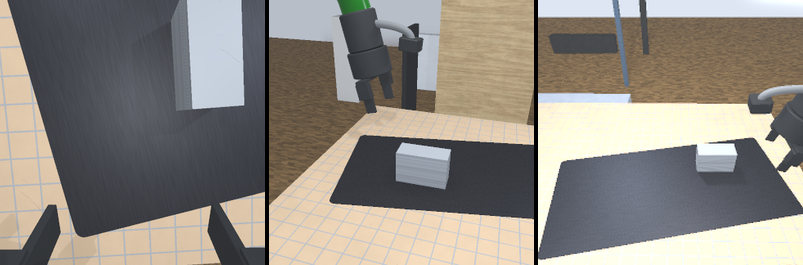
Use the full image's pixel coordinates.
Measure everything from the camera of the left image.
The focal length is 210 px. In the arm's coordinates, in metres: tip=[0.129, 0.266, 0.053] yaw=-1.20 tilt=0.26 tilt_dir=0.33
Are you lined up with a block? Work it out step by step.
Block: pixel (208, 54)
Where the gripper would land: (133, 166)
Gap right in the picture: about 0.058 m
Gap up in the picture: about 0.104 m
Picture right, in the arm's axes = (cos(yaw), sin(yaw)) = (cos(-1.20), sin(-1.20)) = (0.362, -0.932)
Picture up, in the arm's axes = (-sin(yaw), cos(yaw)) = (0.932, 0.362)
Move = gap right * picture right + gap up * picture up = 0.058 * (0.362, -0.932) + 0.104 * (0.932, 0.362) = (0.118, -0.016) m
New position = tip + move = (0.129, 0.266) + (0.118, -0.016) = (0.247, 0.250) m
Distance to move = sqrt(0.118^2 + (-0.016)^2) = 0.119 m
Lined up (within 0.02 m)? 0.119 >= 0.02, so no
